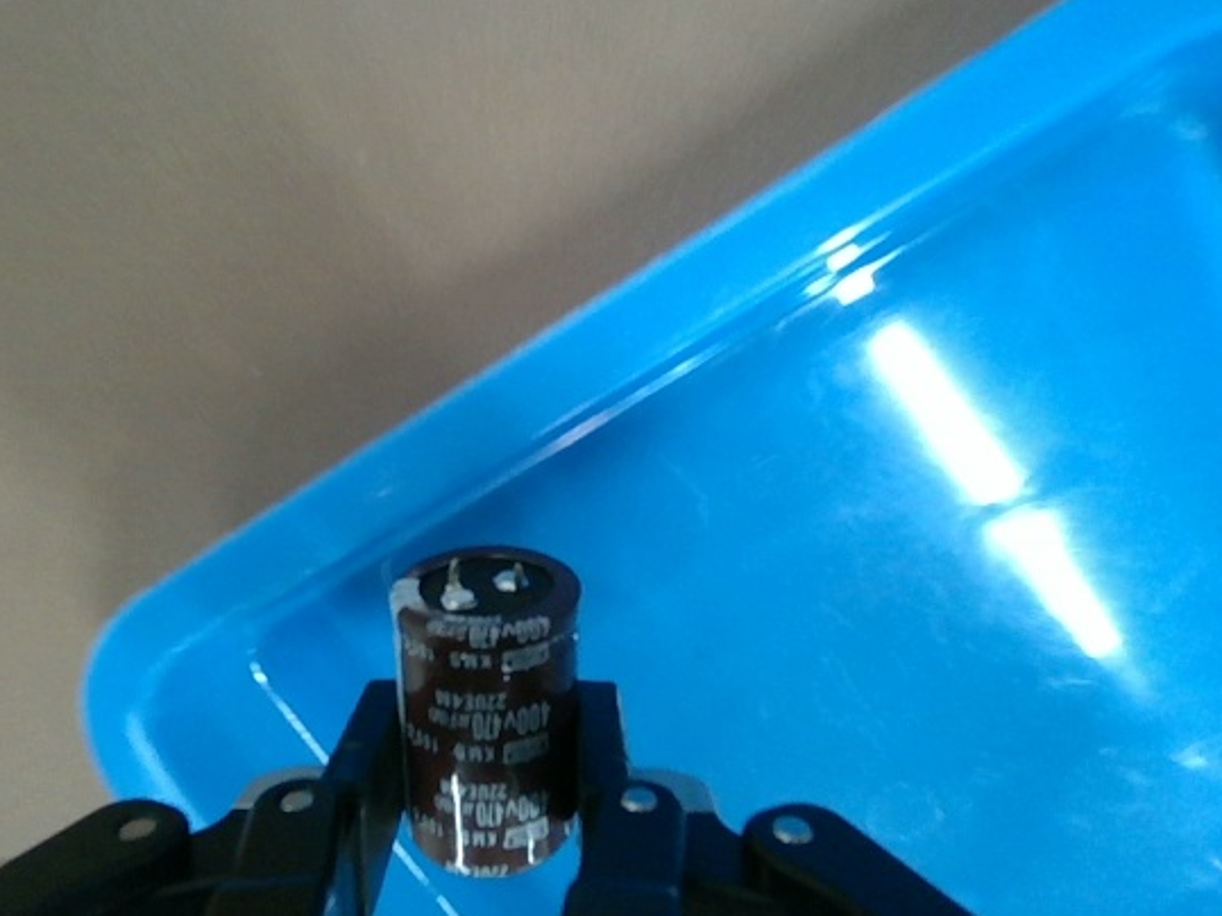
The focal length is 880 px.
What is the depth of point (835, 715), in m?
0.191
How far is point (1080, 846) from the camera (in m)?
0.195
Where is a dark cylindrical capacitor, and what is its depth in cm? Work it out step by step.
Position in the image: (479, 708)
Edge pixels: (485, 547), (485, 876)
Span in pixels = 876 − 547 = 329 px
Physical span ≈ 5.2 cm
Depth = focal length × physical span ÷ span in pixels = 880 × 5.2 ÷ 329 = 13.9 cm
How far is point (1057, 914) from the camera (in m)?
0.201
